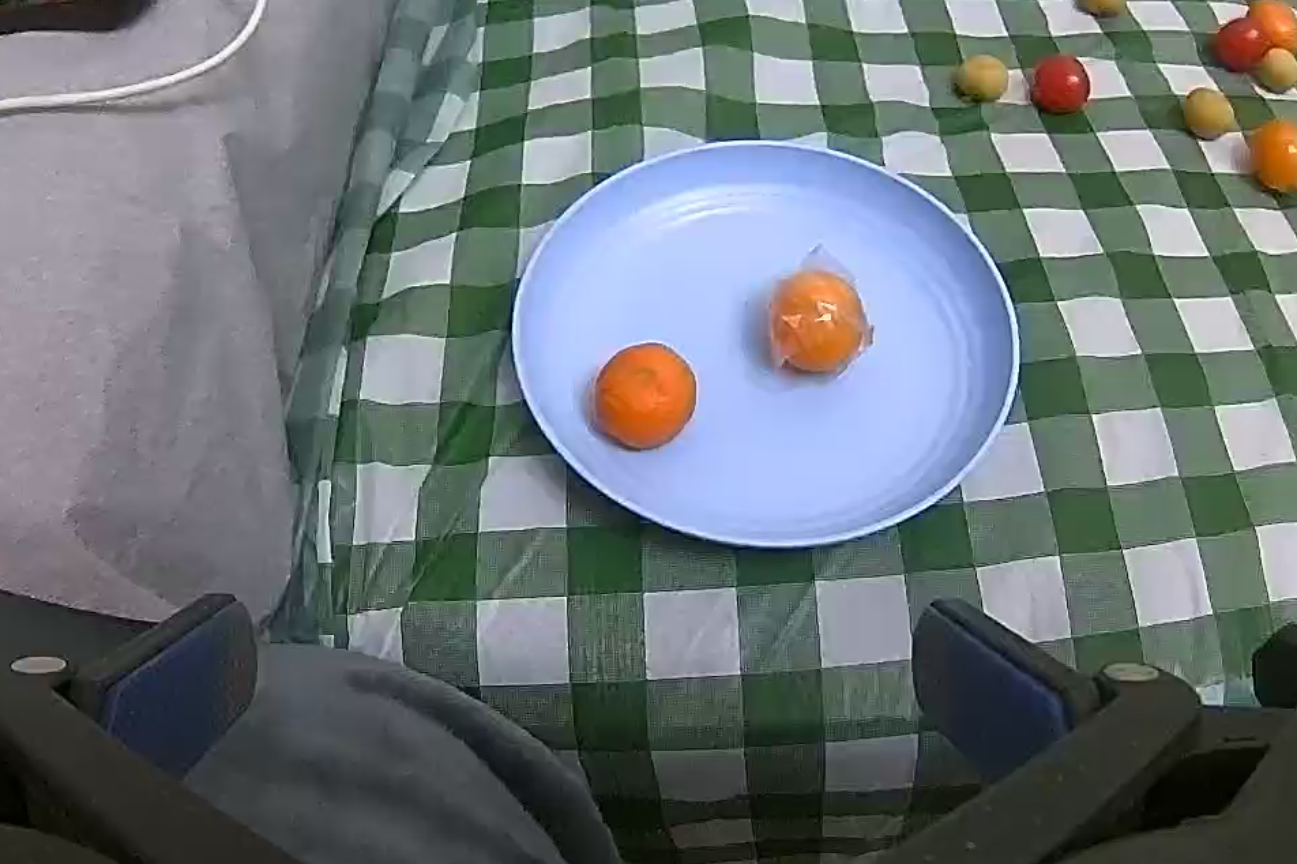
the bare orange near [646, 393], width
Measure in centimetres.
3.7 cm

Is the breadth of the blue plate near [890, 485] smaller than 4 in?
nope

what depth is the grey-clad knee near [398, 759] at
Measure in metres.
0.281 m

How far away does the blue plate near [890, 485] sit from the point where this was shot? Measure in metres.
0.359 m

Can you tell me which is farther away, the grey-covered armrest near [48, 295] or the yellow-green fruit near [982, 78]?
the yellow-green fruit

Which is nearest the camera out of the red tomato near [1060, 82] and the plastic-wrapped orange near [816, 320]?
the plastic-wrapped orange

